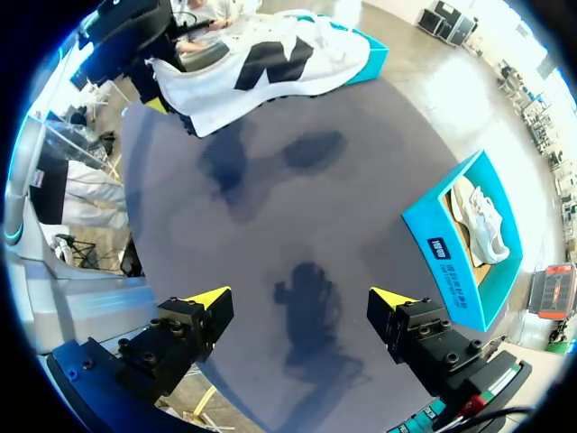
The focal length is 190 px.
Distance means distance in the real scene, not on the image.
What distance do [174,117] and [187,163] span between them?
0.225 m

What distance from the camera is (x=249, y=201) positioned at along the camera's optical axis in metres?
0.408

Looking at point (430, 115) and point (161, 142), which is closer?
point (161, 142)

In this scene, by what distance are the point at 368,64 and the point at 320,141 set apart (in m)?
0.328

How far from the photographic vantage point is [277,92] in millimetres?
192

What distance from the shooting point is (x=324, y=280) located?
383 millimetres

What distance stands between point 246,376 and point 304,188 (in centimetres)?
48.1

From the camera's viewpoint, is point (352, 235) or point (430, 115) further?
point (430, 115)

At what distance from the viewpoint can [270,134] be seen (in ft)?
1.438

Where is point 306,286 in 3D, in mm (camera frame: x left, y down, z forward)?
(-10, 135, 379)

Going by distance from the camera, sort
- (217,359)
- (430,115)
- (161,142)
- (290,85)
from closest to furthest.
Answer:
(290,85) → (217,359) → (161,142) → (430,115)

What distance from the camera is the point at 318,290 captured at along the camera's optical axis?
1.241 ft

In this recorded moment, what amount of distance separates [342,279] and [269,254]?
0.534 feet

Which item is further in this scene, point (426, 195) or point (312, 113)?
point (312, 113)

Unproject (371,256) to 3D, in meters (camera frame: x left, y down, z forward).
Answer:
(-0.155, 0.077, 0.393)

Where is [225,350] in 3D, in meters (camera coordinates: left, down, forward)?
(0.178, 0.304, 0.347)

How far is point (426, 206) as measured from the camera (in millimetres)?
308

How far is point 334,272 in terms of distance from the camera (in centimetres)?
38.5

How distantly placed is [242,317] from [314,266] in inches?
7.76

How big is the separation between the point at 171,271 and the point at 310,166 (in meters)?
0.423

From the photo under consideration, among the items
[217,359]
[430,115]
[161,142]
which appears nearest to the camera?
[217,359]

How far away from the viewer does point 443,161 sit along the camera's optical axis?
1.453ft

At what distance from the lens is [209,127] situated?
19.2cm
